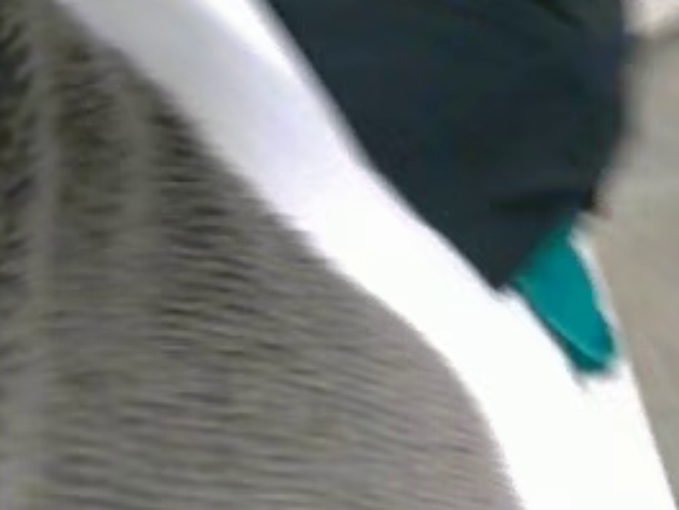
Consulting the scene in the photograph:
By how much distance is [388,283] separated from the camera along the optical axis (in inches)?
16.30

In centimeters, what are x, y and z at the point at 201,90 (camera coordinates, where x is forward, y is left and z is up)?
(34.6, 4.8, 5.7)

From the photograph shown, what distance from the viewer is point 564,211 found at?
50.5 centimetres

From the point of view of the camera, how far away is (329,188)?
15.88 inches

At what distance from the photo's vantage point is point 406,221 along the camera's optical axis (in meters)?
0.459

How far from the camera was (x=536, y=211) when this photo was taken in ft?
1.618

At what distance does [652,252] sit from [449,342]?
0.412 metres

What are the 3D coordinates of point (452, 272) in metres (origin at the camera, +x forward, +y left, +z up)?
(0.485, -0.053, -0.008)

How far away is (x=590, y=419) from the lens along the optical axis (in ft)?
1.945

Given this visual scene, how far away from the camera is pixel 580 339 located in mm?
583

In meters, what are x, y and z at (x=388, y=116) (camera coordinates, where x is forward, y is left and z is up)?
(0.438, -0.021, 0.060)

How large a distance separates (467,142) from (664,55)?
50.8 cm

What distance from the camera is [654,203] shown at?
0.820m

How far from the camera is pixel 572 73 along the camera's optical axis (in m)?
0.427

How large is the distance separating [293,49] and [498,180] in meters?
0.112
